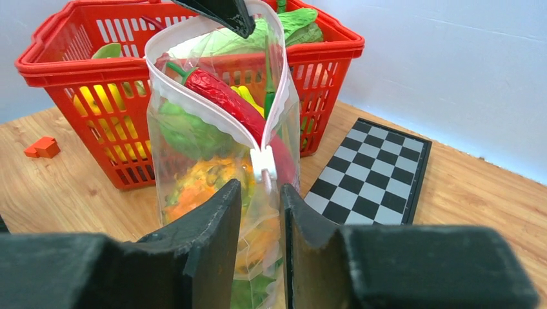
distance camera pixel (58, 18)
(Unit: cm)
Depth: 43.1 centimetres.
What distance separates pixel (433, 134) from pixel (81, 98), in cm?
Straight line: 69.8 centimetres.
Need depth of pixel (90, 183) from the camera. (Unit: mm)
Its depth is about 488 millimetres.
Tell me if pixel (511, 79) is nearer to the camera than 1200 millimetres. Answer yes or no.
yes
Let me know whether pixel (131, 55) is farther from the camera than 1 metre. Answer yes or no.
no
